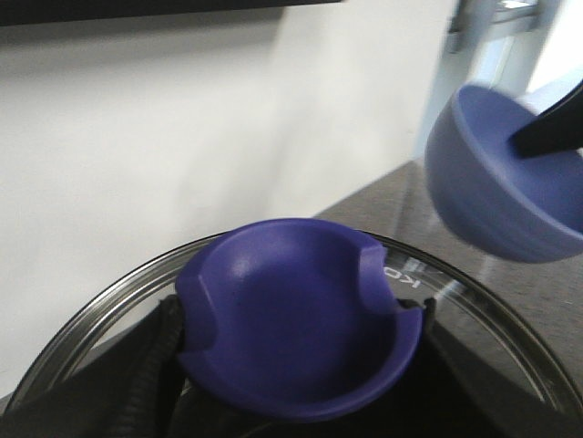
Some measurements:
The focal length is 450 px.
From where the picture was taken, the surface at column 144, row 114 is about 36 centimetres away.
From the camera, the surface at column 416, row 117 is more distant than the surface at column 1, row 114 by 50 centimetres.
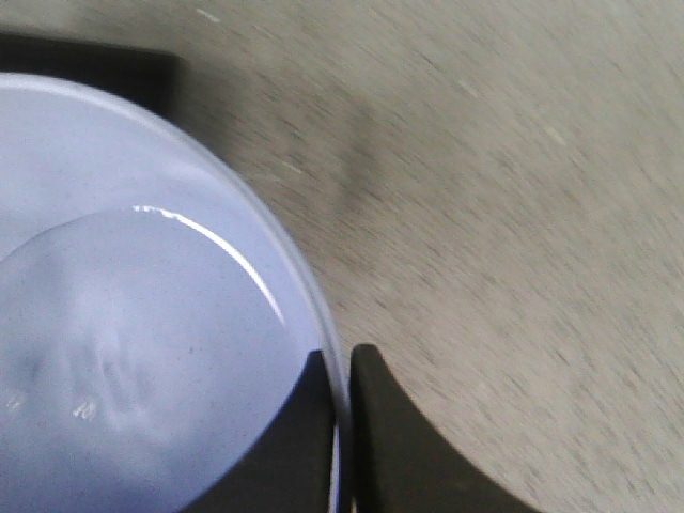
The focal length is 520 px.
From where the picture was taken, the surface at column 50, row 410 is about 15 centimetres away.
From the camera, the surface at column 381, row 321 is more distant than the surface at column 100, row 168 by 14 centimetres.
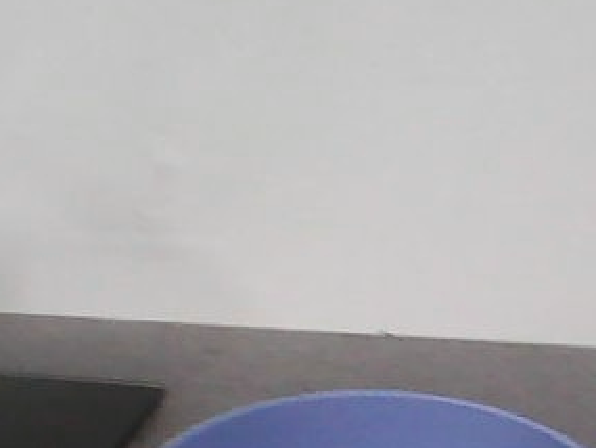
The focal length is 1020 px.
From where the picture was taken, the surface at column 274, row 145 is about 60 centimetres away.
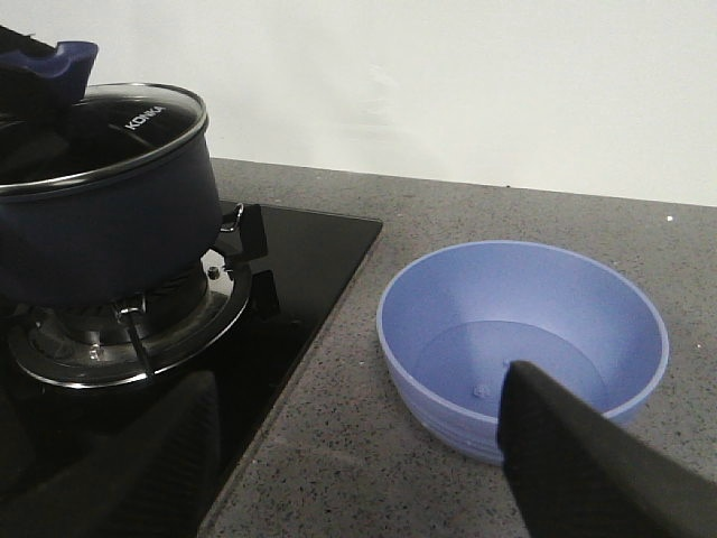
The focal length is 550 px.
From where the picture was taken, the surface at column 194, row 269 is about 40 centimetres away.
